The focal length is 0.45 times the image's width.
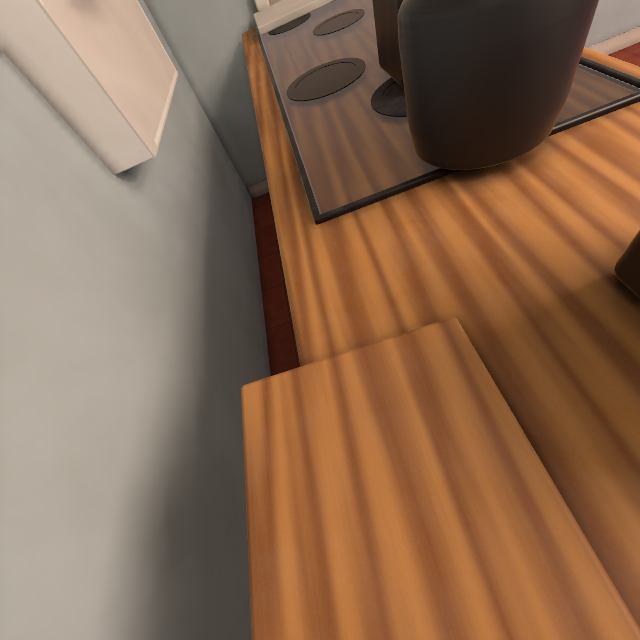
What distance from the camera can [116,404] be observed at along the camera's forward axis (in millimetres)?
602

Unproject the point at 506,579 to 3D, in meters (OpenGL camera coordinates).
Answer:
(0.155, -0.215, -0.252)

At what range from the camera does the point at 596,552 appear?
256mm

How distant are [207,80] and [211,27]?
9.79 inches

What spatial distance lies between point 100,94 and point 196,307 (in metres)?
0.588

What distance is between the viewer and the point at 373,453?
0.333 meters

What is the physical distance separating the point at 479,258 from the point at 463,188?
0.549 ft

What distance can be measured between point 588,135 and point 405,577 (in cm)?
70.9

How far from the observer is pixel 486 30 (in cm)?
37.4

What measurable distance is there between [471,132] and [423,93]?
96 millimetres

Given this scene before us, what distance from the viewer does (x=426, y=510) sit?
0.293 metres

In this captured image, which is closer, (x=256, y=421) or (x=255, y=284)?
(x=256, y=421)

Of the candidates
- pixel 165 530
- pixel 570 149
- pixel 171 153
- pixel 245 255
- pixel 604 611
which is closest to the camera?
pixel 604 611

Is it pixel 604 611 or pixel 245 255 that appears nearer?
pixel 604 611

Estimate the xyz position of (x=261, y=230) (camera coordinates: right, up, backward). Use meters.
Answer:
(-0.426, 0.651, -2.212)

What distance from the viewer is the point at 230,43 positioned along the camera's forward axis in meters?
1.739

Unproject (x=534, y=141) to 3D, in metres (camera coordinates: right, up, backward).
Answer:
(0.345, 0.287, -0.488)

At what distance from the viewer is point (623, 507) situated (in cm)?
26.6

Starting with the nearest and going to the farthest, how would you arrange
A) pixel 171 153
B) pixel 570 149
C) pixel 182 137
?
pixel 570 149
pixel 171 153
pixel 182 137

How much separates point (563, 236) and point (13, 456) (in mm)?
820

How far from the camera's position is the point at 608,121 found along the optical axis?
523mm

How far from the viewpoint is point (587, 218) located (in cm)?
43.2

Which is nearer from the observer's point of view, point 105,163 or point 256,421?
point 256,421
